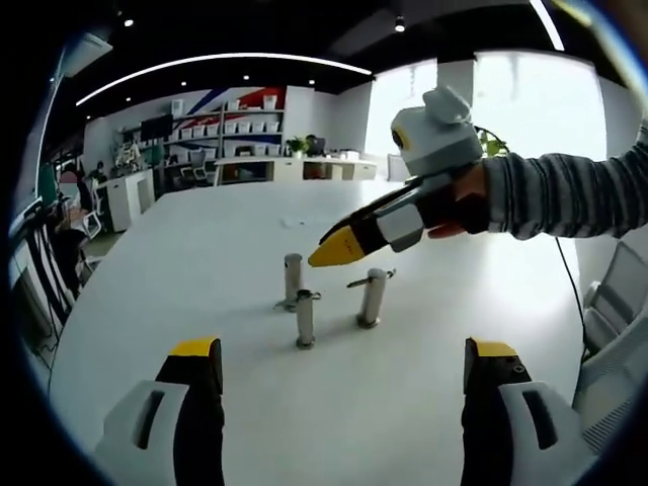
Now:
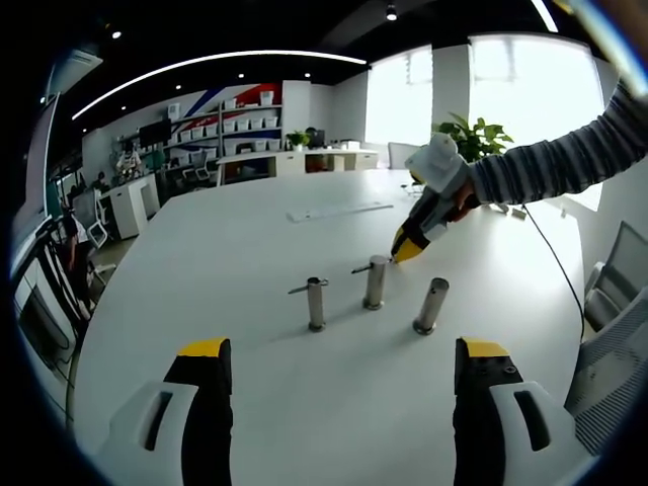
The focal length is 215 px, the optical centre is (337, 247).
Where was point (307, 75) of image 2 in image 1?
[311, 82]
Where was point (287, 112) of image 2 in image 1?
[288, 118]
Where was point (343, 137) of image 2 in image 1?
[343, 146]
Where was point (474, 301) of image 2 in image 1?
[473, 320]
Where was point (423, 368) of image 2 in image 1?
[420, 391]
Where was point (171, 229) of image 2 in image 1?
[162, 226]
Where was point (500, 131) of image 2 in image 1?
[503, 146]
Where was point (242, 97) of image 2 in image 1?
[245, 99]
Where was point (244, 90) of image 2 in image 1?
[248, 92]
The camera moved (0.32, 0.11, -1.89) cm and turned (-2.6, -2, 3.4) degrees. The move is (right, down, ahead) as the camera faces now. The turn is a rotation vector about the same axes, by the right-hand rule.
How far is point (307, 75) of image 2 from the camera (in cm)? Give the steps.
Same point in image 1: (311, 82)
Lens distortion: too large to triangulate
Estimated depth ~ 411.5 cm
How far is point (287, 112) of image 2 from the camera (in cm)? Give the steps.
Same point in image 1: (288, 118)
Lens distortion: too large to triangulate
Estimated depth ~ 438.2 cm
